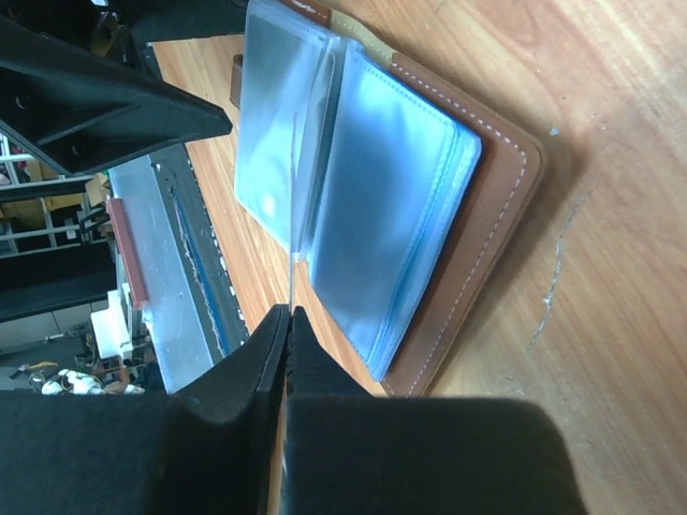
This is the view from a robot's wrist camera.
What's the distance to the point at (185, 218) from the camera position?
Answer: The camera depth at the point at (185, 218) is 16.4 inches.
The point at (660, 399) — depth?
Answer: The camera's distance to the point at (660, 399) comes out to 3.8 inches.
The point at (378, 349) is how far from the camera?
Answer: The camera's distance to the point at (378, 349) comes out to 6.3 inches.
